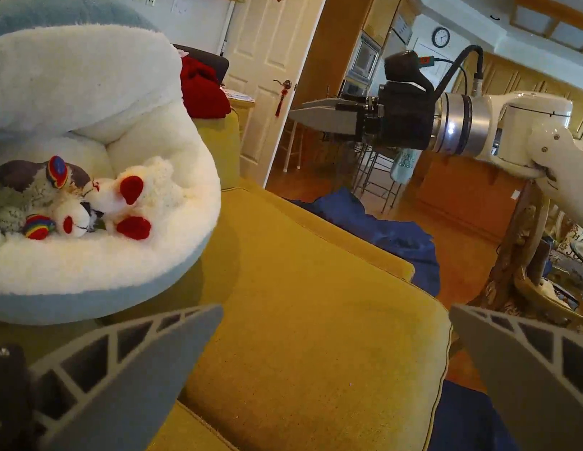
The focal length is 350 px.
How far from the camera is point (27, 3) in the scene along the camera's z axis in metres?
0.286

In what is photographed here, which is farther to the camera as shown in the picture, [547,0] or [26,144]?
[547,0]

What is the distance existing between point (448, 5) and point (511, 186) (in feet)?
8.366

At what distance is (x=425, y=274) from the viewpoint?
96.24 inches

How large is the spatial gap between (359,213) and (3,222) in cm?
283.5

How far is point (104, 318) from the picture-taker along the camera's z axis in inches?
18.85

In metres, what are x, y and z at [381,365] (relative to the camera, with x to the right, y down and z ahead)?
(0.136, 0.220, 0.528)

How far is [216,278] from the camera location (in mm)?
579

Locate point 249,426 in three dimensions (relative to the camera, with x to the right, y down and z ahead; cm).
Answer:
(-5.2, 23.6, 40.3)

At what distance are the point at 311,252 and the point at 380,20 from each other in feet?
12.524

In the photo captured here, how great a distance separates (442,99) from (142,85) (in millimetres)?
430

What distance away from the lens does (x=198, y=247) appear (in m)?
0.482

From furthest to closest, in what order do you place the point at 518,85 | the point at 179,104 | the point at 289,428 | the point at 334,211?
1. the point at 518,85
2. the point at 334,211
3. the point at 179,104
4. the point at 289,428

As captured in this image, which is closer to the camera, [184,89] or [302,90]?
[184,89]

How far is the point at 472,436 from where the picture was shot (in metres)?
1.206

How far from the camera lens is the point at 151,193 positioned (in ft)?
1.407

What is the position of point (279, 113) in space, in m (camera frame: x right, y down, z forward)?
(-0.109, -0.872, 2.705)

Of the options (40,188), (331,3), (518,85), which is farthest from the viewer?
(518,85)

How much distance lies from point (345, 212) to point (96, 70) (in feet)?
8.604

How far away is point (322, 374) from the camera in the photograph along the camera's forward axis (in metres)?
0.476

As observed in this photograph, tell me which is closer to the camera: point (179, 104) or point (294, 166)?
point (179, 104)

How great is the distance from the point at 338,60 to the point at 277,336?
3600 mm

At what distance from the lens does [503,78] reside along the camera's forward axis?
4.496 m
